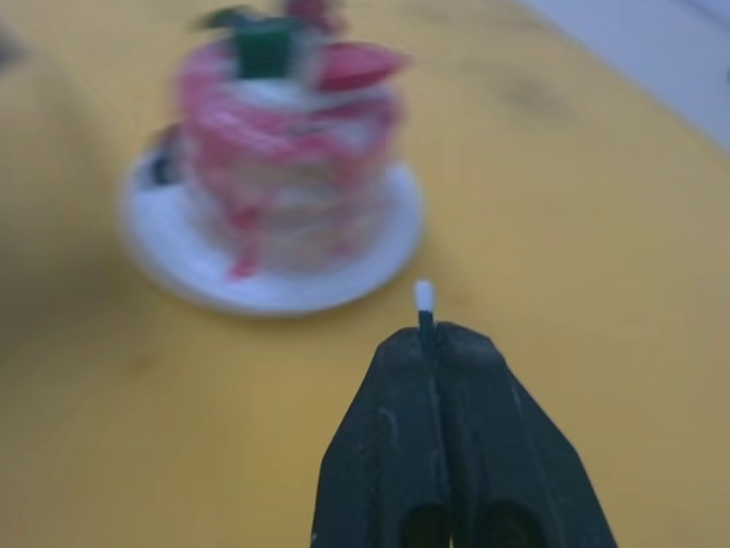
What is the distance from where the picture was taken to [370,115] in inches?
6.60

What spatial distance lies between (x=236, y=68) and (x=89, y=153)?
112 millimetres

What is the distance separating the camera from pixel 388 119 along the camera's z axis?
0.172 metres

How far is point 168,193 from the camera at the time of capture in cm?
21.0

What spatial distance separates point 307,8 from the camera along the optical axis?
0.171 metres

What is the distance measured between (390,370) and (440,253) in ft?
0.513

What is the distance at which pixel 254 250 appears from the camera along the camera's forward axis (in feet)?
0.603

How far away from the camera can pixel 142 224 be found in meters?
0.204

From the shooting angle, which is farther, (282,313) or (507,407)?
(282,313)

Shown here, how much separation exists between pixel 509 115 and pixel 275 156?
20.1cm

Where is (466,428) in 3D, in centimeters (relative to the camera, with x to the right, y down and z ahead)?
(1.3, 2.0, 6.5)

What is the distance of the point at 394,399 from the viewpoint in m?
0.070

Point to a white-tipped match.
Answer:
(423, 302)

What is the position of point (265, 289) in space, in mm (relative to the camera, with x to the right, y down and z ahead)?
(-36, 6, 190)

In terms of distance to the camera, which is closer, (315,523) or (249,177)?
(315,523)

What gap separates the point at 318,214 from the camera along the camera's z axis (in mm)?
172

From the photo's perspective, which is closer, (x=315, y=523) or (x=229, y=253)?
(x=315, y=523)
